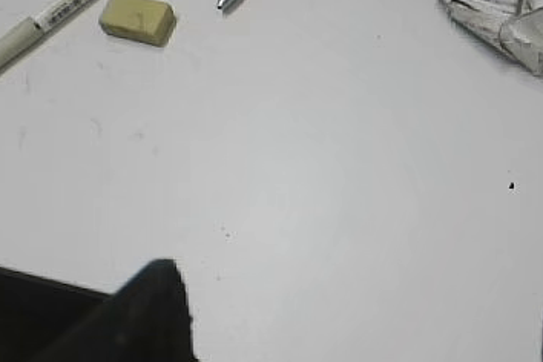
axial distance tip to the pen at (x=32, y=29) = 28.9 cm
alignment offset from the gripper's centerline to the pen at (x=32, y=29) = left by 16.8 cm, then down by 3.1 cm
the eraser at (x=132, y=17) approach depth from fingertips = 28.8 cm
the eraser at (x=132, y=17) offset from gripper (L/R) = left by 11.7 cm
